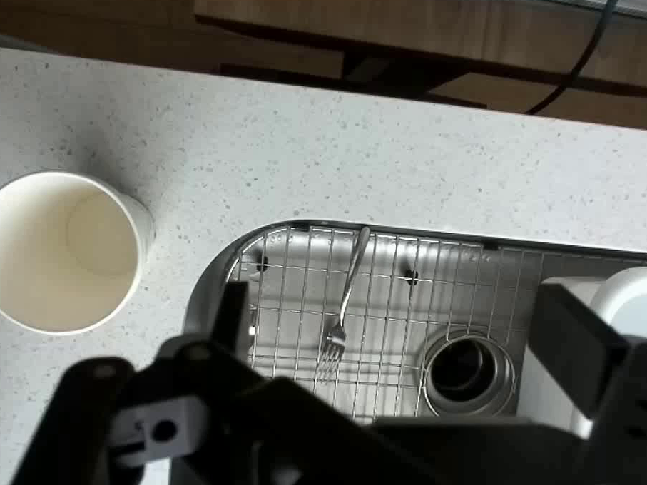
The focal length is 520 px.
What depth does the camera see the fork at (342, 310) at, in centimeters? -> 64.3
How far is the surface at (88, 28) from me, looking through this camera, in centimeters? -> 119.5
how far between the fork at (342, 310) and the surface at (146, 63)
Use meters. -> 0.888
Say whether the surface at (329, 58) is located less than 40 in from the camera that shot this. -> nope
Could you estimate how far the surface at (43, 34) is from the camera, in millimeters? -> 1182
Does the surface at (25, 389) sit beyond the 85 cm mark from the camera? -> nope
